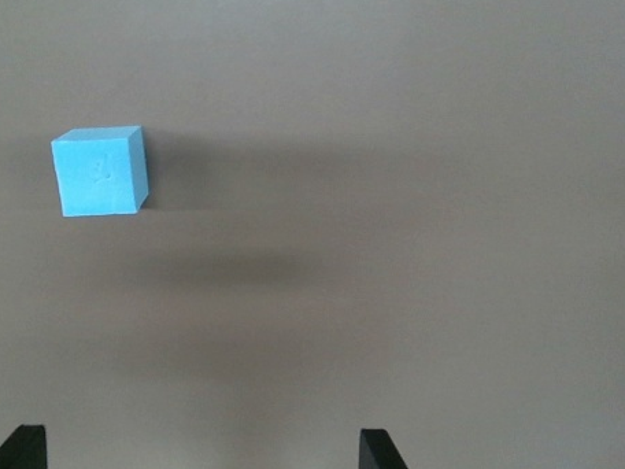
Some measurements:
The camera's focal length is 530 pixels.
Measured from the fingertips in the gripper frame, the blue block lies 10cm to the left, 10cm up and 25cm forward.
